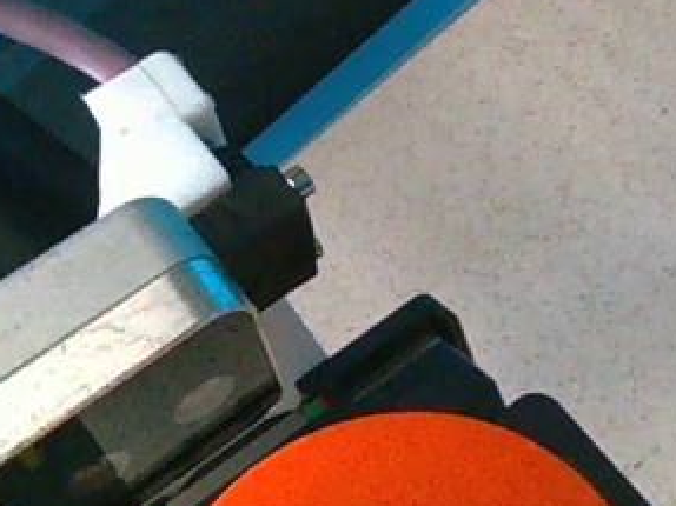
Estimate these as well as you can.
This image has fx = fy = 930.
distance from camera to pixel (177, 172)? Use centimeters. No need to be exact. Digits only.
14
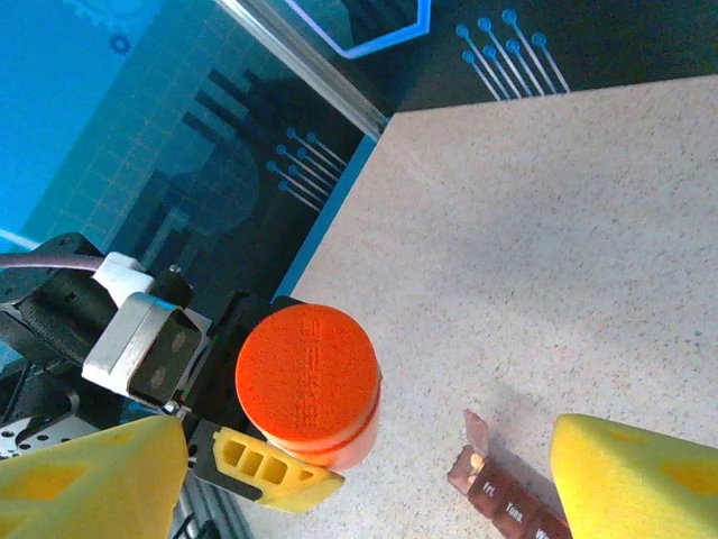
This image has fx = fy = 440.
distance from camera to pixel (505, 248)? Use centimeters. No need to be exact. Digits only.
51
